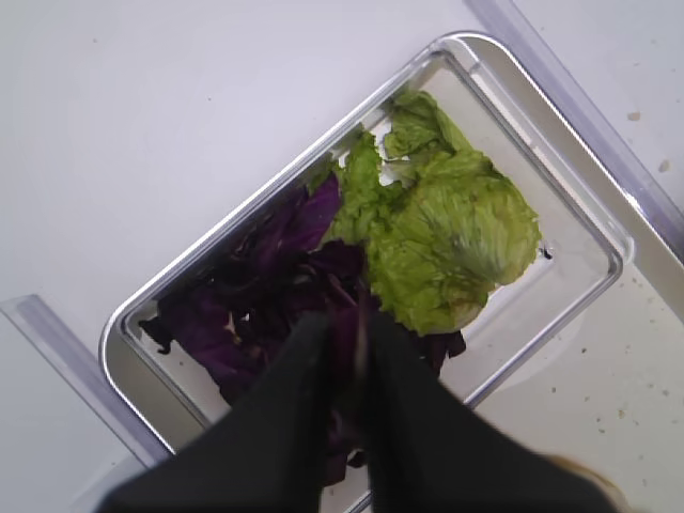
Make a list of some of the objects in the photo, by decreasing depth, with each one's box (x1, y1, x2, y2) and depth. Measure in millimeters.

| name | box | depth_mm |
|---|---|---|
| green lettuce | [327, 92, 541, 336] | 265 |
| purple cabbage | [140, 173, 465, 484] | 260 |
| clear plastic tray | [103, 33, 632, 511] | 238 |

